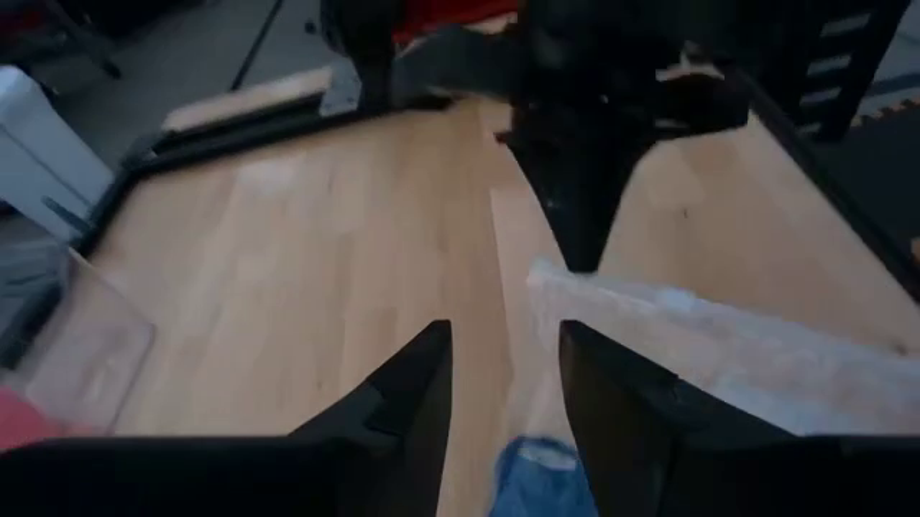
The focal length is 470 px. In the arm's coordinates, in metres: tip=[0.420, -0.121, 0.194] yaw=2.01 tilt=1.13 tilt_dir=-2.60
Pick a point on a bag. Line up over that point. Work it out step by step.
Bag: at (719, 352)
Where the gripper would land: below the picture
Error right in the picture ≈ 0.112 m
Error up in the picture ≈ 0.098 m
Picture right, in the arm's axes = (cos(yaw), sin(yaw)) = (cos(2.01), sin(2.01)) = (-0.425, 0.905)
Picture up, in the arm's axes = (-sin(yaw), cos(yaw)) = (-0.905, -0.425)
Move = error right × picture right + error up × picture up = 0.112 × (-0.425, 0.905) + 0.098 × (-0.905, -0.425) = (-0.136, 0.060) m
Goal = tip + move = (0.420, -0.121) + (-0.136, 0.060) = (0.284, -0.061) m
Distance to move = √((-0.136)² + 0.060²) = 0.149 m
Lined up before moving (within 0.02 m)? 0.149 ≥ 0.02, so no
